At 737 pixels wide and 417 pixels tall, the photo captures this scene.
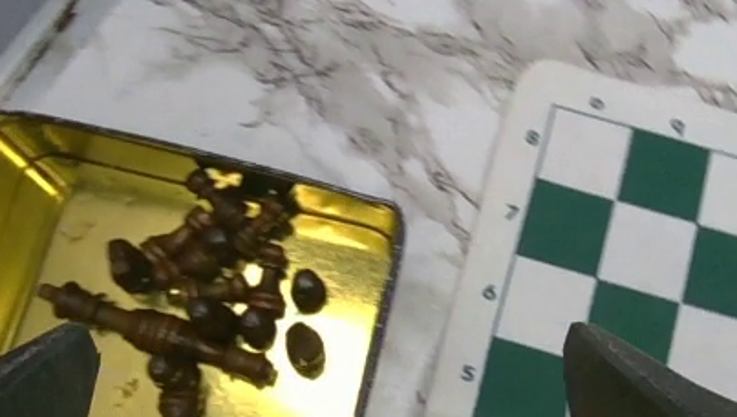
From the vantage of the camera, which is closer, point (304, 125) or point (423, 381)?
point (423, 381)

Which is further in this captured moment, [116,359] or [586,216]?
[586,216]

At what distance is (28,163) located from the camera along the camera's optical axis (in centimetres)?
33.5

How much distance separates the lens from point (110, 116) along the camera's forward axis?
364mm

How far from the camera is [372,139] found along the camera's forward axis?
0.360 meters

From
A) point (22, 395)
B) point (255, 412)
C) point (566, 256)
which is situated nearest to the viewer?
point (22, 395)

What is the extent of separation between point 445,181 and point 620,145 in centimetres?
8.2

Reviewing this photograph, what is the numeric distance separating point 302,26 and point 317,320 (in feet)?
0.464

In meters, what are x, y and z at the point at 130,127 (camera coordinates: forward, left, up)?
(0.362, 0.108, 0.037)

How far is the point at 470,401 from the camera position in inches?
12.68

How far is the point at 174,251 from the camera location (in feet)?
1.063

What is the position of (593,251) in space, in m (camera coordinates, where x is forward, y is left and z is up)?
(0.344, -0.098, -0.019)

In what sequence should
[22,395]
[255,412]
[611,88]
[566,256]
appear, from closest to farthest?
[22,395], [255,412], [566,256], [611,88]

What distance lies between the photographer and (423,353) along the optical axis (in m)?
0.331

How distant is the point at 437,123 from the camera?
0.363 m

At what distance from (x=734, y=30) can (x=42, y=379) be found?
36.0cm

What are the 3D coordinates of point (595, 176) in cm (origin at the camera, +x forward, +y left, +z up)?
(35.5, -10.1, 1.4)

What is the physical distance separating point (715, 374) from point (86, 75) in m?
0.308

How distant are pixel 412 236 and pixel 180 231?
9.9 cm

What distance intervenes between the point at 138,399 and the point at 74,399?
19.5 cm

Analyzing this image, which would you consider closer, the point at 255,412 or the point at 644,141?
the point at 255,412

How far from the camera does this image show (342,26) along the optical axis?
379mm

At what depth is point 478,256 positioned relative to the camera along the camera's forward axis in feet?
1.125
